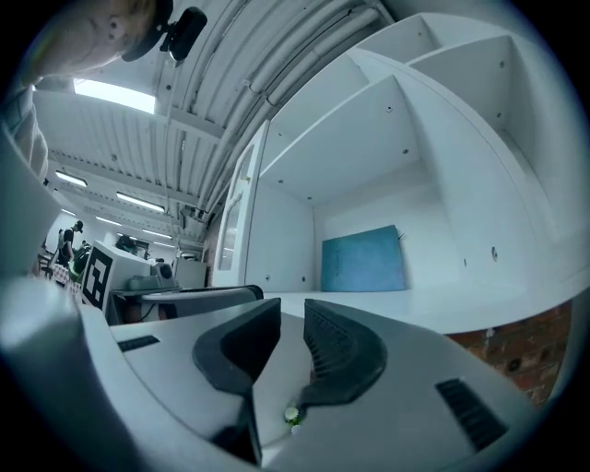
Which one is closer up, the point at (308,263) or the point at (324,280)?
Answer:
The point at (324,280) is closer to the camera.
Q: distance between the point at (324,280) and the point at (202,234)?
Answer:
Close to 4375 mm.
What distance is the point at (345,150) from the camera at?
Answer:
Around 280 mm.
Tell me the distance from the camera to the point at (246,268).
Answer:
296 mm.
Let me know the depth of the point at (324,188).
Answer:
Its depth is about 418 mm.
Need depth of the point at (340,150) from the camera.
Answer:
Estimated at 281 mm.
